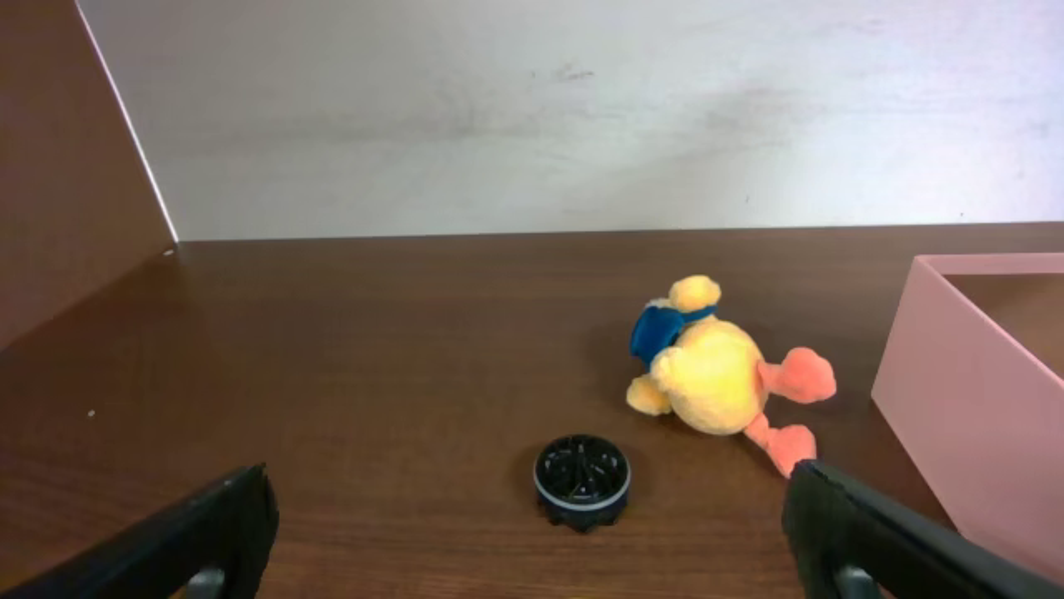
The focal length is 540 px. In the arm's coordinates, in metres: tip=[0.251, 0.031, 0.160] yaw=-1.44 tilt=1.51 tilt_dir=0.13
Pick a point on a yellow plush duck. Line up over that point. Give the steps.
Yellow plush duck: pixel (710, 380)
Spot straight below the gripper: below the picture
Gap right in the picture ≈ 0.092 m
Gap up in the picture ≈ 0.178 m
Picture right, in the arm's axes = (cos(yaw), sin(yaw)) = (cos(-1.44), sin(-1.44)) = (0.130, -0.991)
Picture up, in the arm's axes = (-sin(yaw), cos(yaw)) = (0.991, 0.130)
Move = gap right × picture right + gap up × picture up = 0.092 × (0.130, -0.991) + 0.178 × (0.991, 0.130) = (0.188, -0.068) m
New position = tip + move = (0.251, 0.031) + (0.188, -0.068) = (0.439, -0.037) m
Length of the move = √(0.188² + (-0.068)²) = 0.200 m
Lined up already (within 0.02 m)? 0.200 ≥ 0.02, so no
